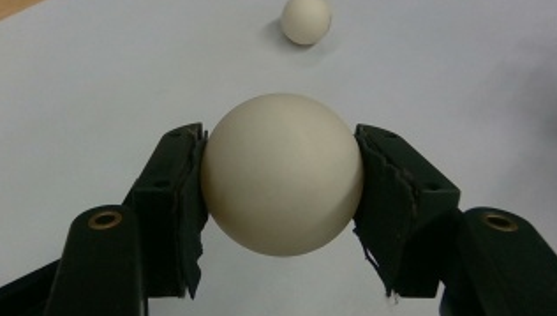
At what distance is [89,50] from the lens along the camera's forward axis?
28.3cm

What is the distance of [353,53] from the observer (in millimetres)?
324

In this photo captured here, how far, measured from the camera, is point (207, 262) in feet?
0.726

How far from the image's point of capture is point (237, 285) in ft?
0.716

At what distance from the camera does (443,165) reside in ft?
0.924

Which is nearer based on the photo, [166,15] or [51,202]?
[51,202]

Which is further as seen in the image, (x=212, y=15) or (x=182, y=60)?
(x=212, y=15)

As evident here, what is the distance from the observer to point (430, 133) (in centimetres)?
29.4

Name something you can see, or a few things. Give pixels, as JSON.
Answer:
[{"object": "cream ball", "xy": [282, 173]}]

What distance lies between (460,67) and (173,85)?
239 mm

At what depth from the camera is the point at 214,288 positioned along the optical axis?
0.705 ft

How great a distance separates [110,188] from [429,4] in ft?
1.080

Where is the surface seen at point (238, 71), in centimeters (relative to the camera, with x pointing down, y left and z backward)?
(-6.8, 3.1, -29.6)

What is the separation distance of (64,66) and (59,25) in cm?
4.6

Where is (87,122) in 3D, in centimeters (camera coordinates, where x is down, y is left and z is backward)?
(-2.4, 13.2, -25.2)

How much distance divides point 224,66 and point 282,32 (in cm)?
6.4

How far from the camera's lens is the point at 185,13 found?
31.9cm

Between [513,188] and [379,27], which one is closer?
[513,188]
